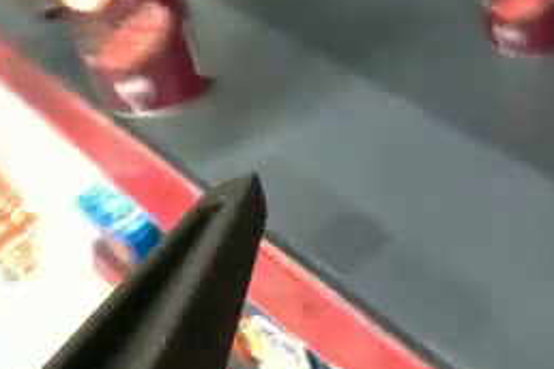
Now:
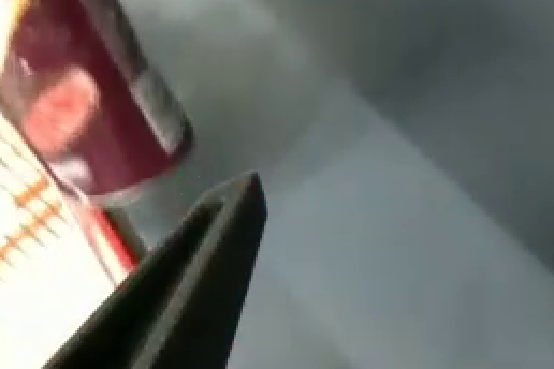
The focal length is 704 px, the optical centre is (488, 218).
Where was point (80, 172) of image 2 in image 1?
[142, 87]
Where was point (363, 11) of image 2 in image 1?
[324, 12]
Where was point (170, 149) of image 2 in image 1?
[202, 79]
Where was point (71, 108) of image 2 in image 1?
[146, 33]
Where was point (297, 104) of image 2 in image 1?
[283, 69]
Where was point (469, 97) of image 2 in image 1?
[412, 56]
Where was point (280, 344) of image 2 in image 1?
[299, 208]
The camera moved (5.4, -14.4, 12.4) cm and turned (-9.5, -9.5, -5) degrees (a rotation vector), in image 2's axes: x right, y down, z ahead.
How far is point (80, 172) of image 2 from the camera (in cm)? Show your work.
Match in image 1: (142, 87)
Lens distortion: small
Corrected for the turn = (142, 87) rotated by (9.5, 9.5, 5) degrees = (282, -51)
Shift in y = -51 - 172 = -223 px
Pixels from centre = -51 - 218 = -269 px
Depth = (focal length * move down - pixels from centre * move ahead) / shift = (704 * (-14.4) - (-269) * 12.4) / (-223) = (-10137.6 - (-3335.6)) / (-223) = -6802 / (-223) = 30.5 cm
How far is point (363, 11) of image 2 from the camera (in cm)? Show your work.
Match in image 1: (324, 12)
Lens distortion: small
Corrected for the turn = (324, 12) rotated by (9.5, 9.5, 5) degrees = (461, -125)
Shift in y = -125 - 11 = -136 px
Pixels from centre = -125 - 218 = -343 px
Depth = (focal length * move down - pixels from centre * move ahead) / shift = (704 * (-14.4) - (-343) * 12.4) / (-136) = (-10137.6 - (-4253.2)) / (-136) = -5884.4 / (-136) = 43.3 cm
